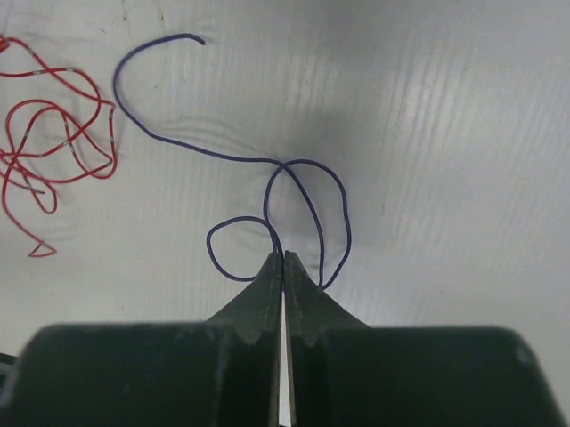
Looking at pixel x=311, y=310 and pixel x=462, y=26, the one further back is pixel x=462, y=26.
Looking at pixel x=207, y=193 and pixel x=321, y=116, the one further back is pixel x=207, y=193.
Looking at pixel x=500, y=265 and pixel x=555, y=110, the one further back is pixel x=500, y=265.
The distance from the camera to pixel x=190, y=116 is 16.2 cm.
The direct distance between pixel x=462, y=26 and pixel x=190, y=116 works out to 11.9 cm.
